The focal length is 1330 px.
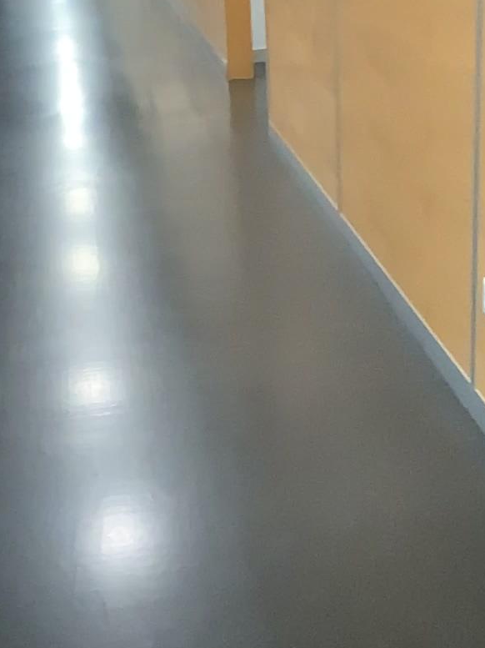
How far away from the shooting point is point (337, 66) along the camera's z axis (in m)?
4.42

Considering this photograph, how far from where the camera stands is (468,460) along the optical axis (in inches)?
119

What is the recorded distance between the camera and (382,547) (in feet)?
8.89

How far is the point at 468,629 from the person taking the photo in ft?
7.93

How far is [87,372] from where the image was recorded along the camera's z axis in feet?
11.9

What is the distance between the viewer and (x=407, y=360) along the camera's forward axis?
11.9 feet

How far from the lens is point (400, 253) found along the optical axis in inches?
153

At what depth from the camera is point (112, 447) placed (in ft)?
10.5
